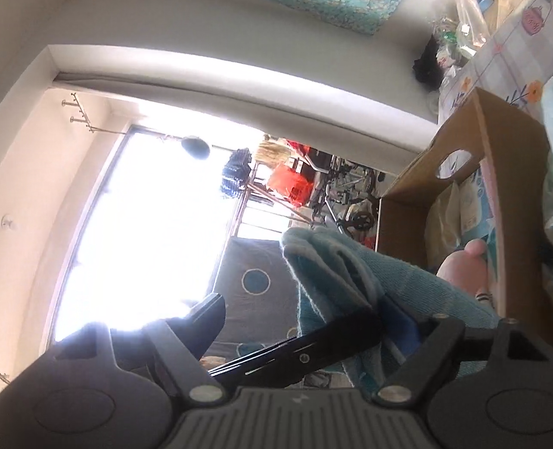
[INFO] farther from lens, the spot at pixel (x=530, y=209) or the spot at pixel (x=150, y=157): the spot at pixel (x=150, y=157)
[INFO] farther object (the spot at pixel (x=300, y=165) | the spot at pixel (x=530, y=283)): the spot at pixel (x=300, y=165)
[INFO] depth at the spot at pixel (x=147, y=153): 2.97 meters
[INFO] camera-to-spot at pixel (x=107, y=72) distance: 1.66 meters
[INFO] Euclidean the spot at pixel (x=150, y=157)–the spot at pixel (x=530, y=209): 3.16 meters
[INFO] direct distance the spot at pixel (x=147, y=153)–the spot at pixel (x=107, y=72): 1.36 meters
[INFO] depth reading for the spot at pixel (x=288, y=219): 2.77 meters
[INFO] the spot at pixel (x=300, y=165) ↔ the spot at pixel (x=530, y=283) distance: 2.18 meters
